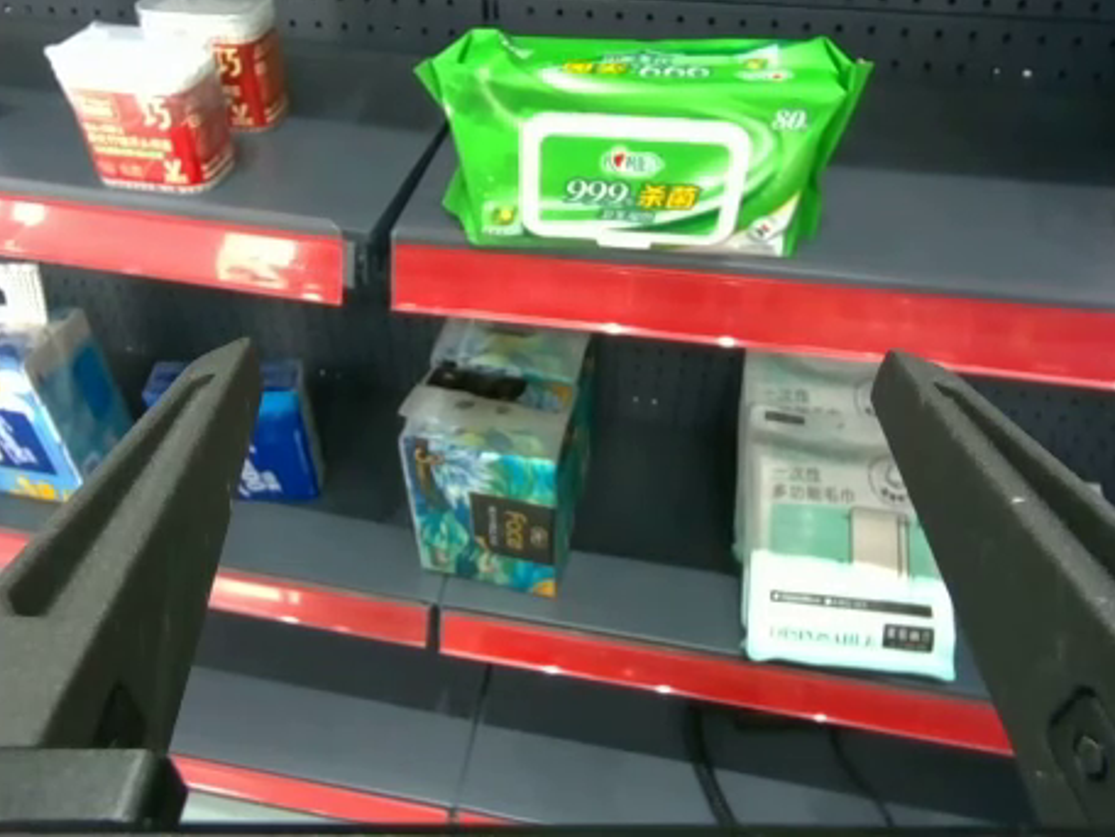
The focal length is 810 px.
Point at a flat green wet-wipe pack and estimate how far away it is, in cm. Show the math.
Position in the image: (641, 138)
Endpoints: (454, 136), (835, 148)
Span in the image = √((835 − 454)² + (148 − 136)²) = 381 px
Physical span ≈ 19.6 cm
Distance from the camera = focal length × physical span ÷ span in the image = 810 × 19.6 ÷ 381 = 41.7 cm
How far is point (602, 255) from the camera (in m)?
0.452
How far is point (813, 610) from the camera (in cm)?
68.9
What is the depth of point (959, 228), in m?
0.482
